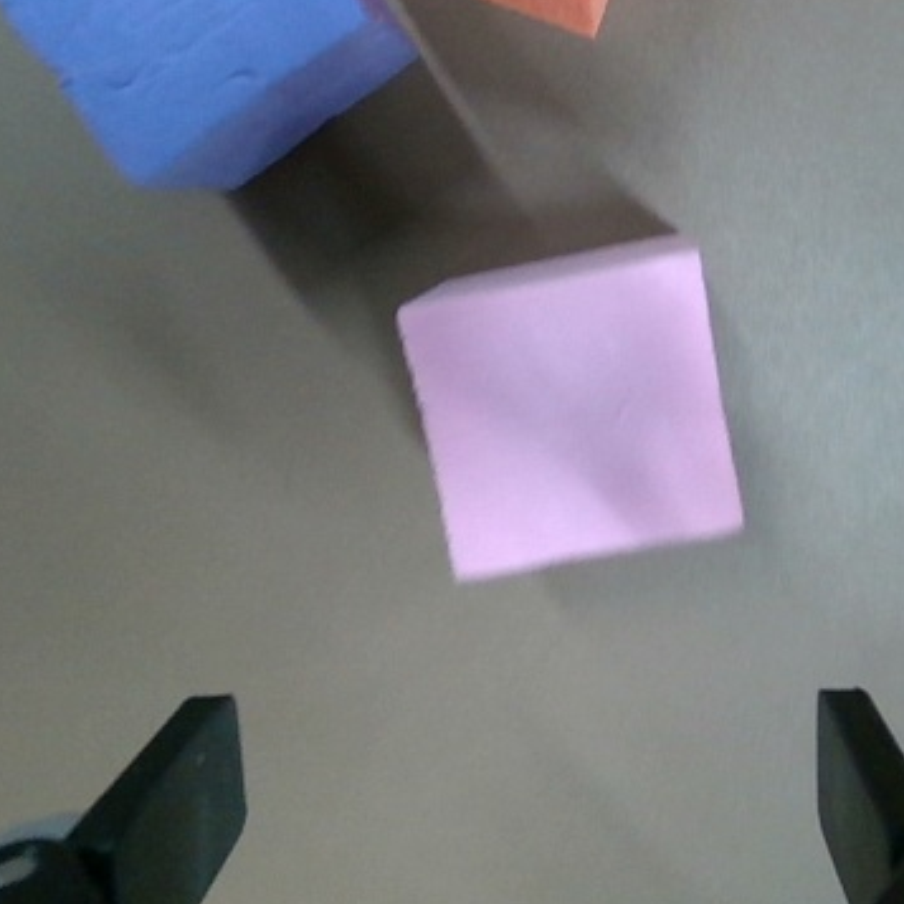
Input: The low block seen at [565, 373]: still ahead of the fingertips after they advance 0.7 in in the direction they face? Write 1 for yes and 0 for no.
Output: 1
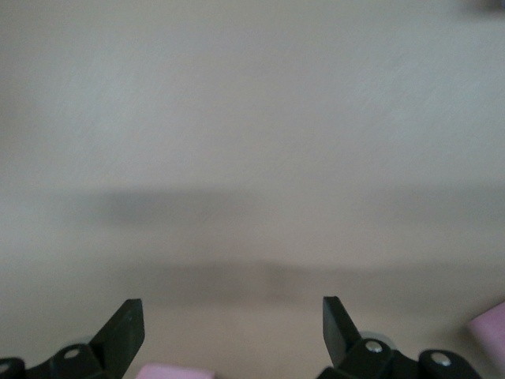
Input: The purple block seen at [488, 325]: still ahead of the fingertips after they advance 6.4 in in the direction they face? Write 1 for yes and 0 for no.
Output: 0
